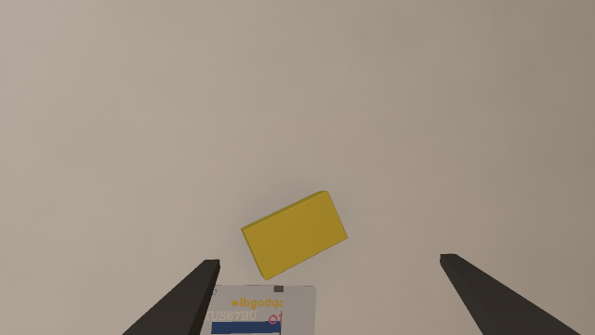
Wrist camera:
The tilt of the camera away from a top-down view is 15 deg.
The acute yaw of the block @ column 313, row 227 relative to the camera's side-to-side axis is 25 deg.
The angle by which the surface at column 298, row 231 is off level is 0 deg.
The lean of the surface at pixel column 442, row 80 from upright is 90 deg.
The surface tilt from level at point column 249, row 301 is 0 deg.
